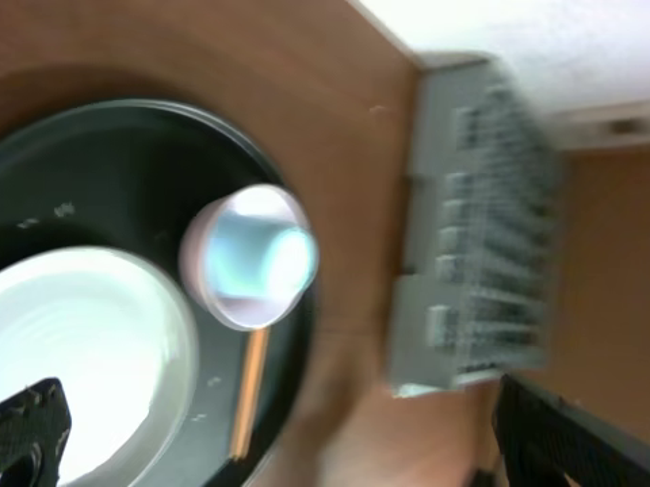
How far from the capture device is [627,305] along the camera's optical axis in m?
0.95

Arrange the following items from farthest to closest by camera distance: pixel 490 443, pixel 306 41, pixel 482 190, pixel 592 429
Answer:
pixel 490 443
pixel 482 190
pixel 306 41
pixel 592 429

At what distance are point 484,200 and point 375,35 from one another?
0.922ft

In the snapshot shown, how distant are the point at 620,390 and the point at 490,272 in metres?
0.48

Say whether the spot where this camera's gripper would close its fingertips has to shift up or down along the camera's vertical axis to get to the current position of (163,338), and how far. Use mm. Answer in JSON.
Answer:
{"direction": "down", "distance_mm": 42}

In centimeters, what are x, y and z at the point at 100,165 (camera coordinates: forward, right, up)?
(29.8, -15.9, 5.5)

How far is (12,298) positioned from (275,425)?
0.944ft

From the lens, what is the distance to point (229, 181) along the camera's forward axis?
0.39 metres

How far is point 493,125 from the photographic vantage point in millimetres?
684

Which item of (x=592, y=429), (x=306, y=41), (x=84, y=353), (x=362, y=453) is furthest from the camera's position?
(x=362, y=453)

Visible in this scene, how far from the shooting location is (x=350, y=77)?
0.54 metres

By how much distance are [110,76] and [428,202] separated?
0.47m

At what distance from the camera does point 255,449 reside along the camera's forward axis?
431 millimetres

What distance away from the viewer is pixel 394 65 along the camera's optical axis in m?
0.62

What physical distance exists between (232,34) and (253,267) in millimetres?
220

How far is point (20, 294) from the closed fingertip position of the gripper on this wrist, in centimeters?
24.1

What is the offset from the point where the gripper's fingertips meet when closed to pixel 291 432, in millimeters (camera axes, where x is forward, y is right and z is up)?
(393, -28, -177)

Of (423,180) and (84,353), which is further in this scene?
(423,180)

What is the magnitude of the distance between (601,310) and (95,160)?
1.02m

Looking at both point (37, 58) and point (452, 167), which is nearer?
point (37, 58)

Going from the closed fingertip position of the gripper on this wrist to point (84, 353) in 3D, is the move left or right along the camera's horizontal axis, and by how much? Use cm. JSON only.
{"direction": "left", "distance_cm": 15.9}

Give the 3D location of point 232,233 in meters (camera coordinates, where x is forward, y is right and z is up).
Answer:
(0.339, -0.073, 0.008)

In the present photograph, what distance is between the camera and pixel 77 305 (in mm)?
287

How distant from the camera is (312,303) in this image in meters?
0.48

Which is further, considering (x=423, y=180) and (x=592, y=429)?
(x=423, y=180)

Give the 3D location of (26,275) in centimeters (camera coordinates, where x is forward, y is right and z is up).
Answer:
(25.5, -18.5, -2.0)

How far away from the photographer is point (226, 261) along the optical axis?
336 mm
